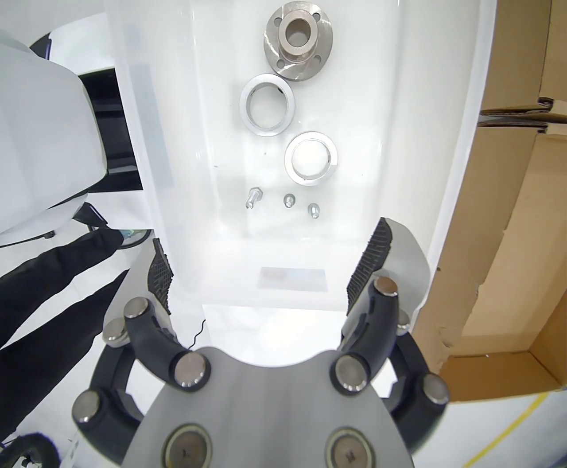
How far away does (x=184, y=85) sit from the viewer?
0.195 m

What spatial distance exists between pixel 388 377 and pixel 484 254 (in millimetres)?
273

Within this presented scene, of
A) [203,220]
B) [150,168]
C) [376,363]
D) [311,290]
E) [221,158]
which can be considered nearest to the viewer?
[376,363]

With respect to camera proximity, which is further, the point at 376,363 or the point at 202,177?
the point at 202,177

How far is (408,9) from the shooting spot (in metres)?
0.154

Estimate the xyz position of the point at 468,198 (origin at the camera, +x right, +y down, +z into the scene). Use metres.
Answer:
(0.182, -0.024, 0.186)

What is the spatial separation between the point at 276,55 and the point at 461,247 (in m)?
0.242

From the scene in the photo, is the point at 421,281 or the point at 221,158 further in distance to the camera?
the point at 221,158

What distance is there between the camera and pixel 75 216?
635 mm

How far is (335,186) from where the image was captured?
21.8cm

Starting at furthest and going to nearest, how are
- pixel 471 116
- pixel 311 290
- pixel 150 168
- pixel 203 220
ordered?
pixel 203 220 → pixel 311 290 → pixel 150 168 → pixel 471 116

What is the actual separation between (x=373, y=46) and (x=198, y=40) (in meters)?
0.149

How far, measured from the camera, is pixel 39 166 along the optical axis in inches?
7.79

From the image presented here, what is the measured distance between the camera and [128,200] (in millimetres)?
586

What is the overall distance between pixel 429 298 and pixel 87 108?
473mm

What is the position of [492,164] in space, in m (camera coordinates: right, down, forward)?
(0.179, -0.049, 0.159)

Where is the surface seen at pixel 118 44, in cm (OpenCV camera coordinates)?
(-8.2, -9.6, 10.8)

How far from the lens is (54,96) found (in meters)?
0.206

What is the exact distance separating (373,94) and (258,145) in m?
0.113

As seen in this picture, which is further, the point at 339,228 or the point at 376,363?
the point at 339,228

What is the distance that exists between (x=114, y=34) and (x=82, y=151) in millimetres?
196

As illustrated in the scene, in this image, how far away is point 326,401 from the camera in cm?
5.2

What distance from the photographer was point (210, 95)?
0.197 metres
